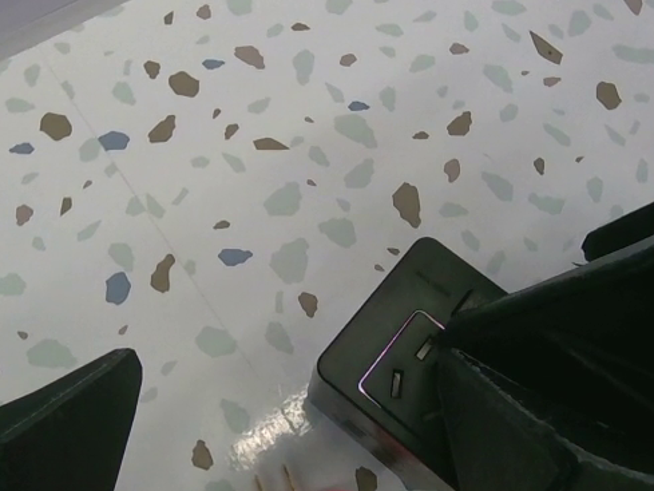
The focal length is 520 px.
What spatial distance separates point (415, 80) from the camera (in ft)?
0.99

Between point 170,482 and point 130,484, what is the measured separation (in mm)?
17

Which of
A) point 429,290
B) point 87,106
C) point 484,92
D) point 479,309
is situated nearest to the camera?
point 479,309

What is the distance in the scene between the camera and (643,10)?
0.33 m

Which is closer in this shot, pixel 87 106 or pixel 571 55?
pixel 87 106

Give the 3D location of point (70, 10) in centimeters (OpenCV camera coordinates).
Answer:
(-15.0, -13.7, 30.6)

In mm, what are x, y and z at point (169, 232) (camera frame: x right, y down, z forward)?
(-78, -6, 255)

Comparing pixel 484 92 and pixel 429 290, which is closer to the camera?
pixel 429 290

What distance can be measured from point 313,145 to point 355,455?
157 millimetres

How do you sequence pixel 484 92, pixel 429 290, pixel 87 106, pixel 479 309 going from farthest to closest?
1. pixel 484 92
2. pixel 87 106
3. pixel 429 290
4. pixel 479 309

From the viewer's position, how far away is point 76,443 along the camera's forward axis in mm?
105

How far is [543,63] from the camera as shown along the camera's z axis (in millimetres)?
312

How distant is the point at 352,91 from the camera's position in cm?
29.5

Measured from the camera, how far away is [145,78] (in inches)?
11.39

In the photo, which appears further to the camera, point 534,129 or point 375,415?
point 534,129

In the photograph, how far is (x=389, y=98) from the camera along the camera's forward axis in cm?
29.5

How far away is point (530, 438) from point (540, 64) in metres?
0.28

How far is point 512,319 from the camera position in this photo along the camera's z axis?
127 mm

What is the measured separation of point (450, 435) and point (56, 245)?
20.6 cm

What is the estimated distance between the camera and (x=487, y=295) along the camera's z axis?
16.3 centimetres

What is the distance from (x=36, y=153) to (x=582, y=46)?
1.034 feet

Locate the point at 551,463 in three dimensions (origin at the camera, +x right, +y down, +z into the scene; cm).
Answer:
(3.5, 3.4, 7.9)

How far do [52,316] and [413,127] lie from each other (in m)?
0.21
